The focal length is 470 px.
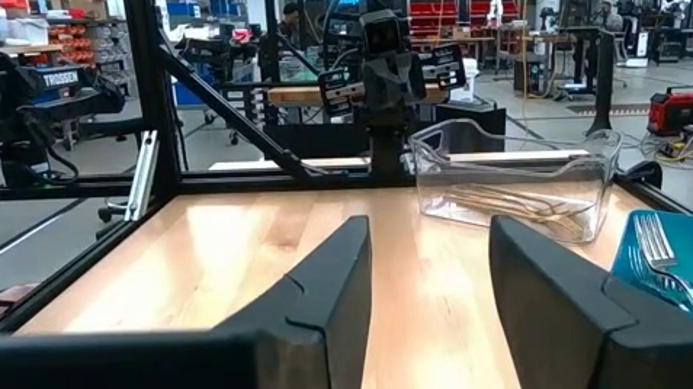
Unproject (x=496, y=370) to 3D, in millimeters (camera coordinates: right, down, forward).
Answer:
(113, 132, 353)

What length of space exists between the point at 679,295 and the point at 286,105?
1774mm

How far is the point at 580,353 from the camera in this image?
0.066 metres

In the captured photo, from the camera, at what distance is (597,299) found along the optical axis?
0.065m

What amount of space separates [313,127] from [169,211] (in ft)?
3.963

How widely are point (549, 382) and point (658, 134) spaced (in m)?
4.428

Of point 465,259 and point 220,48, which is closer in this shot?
point 465,259

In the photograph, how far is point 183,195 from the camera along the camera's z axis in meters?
0.789

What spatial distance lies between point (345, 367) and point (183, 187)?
0.763m

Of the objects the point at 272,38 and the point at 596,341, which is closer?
the point at 596,341

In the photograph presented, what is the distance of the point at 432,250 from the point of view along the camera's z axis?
54.6cm

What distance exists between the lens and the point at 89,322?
17.84 inches

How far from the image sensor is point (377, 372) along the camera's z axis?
0.362 metres

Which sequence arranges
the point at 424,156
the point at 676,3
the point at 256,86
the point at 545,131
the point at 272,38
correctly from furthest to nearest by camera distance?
the point at 676,3 → the point at 545,131 → the point at 272,38 → the point at 256,86 → the point at 424,156

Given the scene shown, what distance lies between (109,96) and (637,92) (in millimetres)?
5239

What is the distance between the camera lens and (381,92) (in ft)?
1.885

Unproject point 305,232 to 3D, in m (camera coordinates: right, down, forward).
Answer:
(-0.051, 0.049, 0.618)

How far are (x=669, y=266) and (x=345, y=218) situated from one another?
0.384 meters

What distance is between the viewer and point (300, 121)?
2042 millimetres

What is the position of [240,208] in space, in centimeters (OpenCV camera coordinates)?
(-15.5, 1.9, 71.5)

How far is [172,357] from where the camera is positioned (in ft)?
0.123

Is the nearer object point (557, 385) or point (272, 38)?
point (557, 385)

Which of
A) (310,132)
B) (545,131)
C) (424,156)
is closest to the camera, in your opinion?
(424,156)
